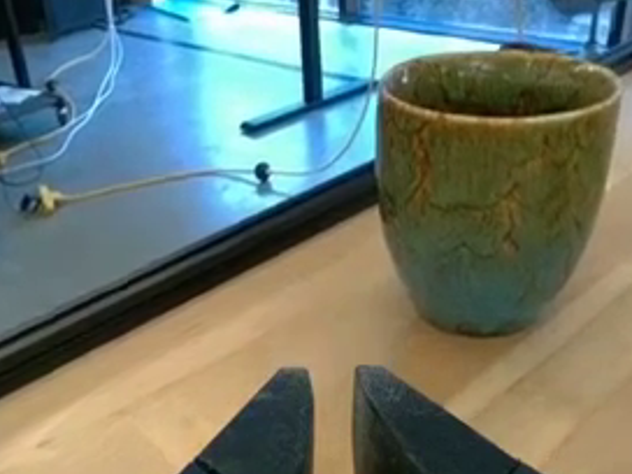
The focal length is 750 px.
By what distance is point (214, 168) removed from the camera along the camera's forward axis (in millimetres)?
2942

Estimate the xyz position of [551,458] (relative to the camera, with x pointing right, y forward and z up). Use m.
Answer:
(0.089, 0.292, -0.085)

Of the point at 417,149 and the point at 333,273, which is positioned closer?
the point at 417,149

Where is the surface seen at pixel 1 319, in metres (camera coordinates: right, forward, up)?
(-0.877, 2.012, -0.229)

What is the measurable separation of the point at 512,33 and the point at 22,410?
3.63m

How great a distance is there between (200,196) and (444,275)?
245.1 cm

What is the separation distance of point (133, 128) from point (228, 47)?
1.34 m

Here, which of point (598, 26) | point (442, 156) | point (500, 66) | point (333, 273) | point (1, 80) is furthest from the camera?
point (1, 80)

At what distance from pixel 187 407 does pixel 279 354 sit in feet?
0.18

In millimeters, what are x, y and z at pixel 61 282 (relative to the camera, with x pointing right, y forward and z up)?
(-766, 2196, -136)

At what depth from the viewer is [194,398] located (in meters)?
0.33

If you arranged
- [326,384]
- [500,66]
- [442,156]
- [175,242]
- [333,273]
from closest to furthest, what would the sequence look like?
1. [442,156]
2. [326,384]
3. [500,66]
4. [333,273]
5. [175,242]

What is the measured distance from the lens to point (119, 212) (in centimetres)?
262.8

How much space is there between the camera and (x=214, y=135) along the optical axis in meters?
3.27

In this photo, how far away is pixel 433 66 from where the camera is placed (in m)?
0.37

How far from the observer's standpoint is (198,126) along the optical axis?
3.40 meters

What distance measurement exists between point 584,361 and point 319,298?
13.2cm

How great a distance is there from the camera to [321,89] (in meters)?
3.54

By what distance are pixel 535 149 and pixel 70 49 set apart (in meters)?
4.78

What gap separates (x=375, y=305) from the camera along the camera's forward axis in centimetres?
39.3

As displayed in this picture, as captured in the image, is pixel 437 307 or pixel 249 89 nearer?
pixel 437 307

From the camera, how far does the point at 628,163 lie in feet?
1.77

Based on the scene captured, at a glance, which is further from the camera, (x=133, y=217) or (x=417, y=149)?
(x=133, y=217)
